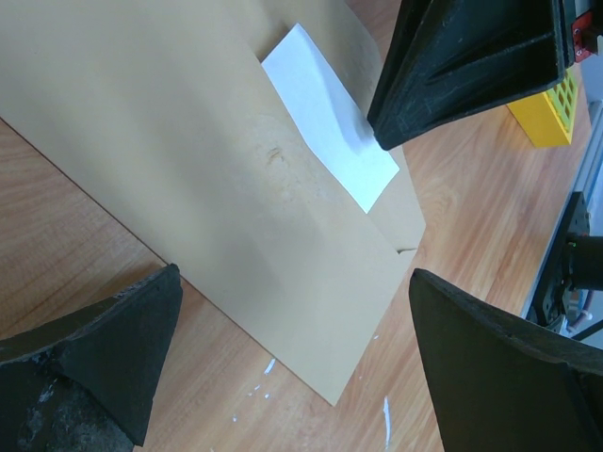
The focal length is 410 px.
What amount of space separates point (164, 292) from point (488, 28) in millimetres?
160

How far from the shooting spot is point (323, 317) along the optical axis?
8.11 inches

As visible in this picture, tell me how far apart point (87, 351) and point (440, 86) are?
0.165 m

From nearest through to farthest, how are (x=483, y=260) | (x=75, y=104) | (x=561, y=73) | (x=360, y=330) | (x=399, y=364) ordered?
(x=75, y=104), (x=561, y=73), (x=360, y=330), (x=399, y=364), (x=483, y=260)

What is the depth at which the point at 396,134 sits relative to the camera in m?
0.190

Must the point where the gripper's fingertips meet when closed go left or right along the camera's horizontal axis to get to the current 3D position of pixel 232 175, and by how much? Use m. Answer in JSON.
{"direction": "left", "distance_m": 0.026}

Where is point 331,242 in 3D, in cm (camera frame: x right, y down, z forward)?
(1.5, 0.8, 20.7)

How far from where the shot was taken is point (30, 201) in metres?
0.122

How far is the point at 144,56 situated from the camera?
5.66 inches

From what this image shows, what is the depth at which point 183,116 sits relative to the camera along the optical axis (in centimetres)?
15.3

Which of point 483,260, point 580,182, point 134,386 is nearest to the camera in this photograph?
point 134,386

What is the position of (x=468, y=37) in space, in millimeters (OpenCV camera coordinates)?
(68, -76, 165)

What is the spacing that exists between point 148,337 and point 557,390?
0.331 feet

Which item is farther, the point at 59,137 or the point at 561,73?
the point at 561,73

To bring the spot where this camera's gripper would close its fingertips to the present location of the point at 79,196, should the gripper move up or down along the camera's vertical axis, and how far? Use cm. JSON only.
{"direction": "up", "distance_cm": 2.9}

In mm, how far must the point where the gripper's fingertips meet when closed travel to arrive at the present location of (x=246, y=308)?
37

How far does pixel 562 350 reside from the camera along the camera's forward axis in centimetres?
7.8

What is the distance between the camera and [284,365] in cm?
19.0

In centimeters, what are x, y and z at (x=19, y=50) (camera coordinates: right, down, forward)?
(-8.4, -5.2, 11.9)

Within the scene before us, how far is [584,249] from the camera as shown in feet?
1.482

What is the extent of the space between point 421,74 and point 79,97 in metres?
0.131

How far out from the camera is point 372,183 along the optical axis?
9.01 inches

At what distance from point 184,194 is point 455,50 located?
124 millimetres

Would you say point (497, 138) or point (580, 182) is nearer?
point (497, 138)

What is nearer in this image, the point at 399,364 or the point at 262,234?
the point at 262,234

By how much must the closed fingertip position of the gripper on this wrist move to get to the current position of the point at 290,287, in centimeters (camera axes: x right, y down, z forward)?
(-0.2, 1.0, 4.2)

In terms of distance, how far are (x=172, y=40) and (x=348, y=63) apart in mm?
101
